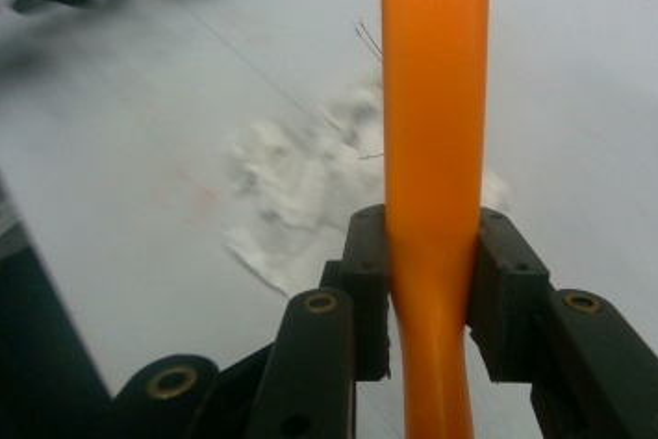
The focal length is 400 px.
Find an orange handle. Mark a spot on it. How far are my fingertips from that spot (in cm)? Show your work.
Where the fingertips would meet: pixel (421, 247), depth ≈ 11.2 cm
Orange handle: pixel (432, 23), depth ≈ 8.0 cm
Forward = object depth - fingertip depth = 8.0 - 11.2 = -3.2 cm
Right of the fingertips ≈ 0.0 cm
Down from the fingertips ≈ -4.7 cm
Straight-line distance = √(forward² + right² + down²) = √((-3.2)² + 0.0² + (-4.7)²) = 5.7 cm
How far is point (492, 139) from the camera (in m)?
0.250
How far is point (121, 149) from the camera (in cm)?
30.0
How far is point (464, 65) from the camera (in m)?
0.081
